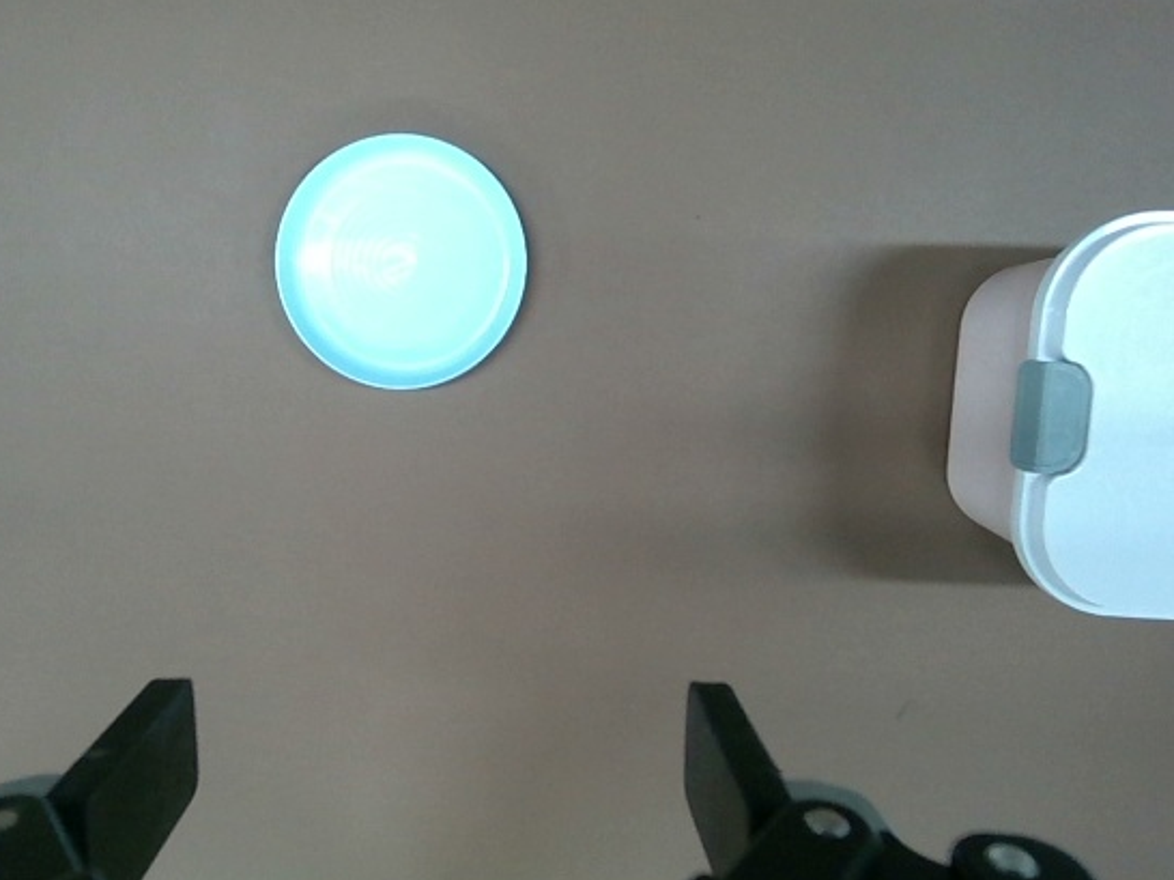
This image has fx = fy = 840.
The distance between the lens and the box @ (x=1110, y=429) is 48cm.
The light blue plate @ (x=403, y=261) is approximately 19cm in width.
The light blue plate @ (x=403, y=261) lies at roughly 62cm from the camera.
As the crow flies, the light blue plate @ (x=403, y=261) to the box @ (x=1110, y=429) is 46cm.
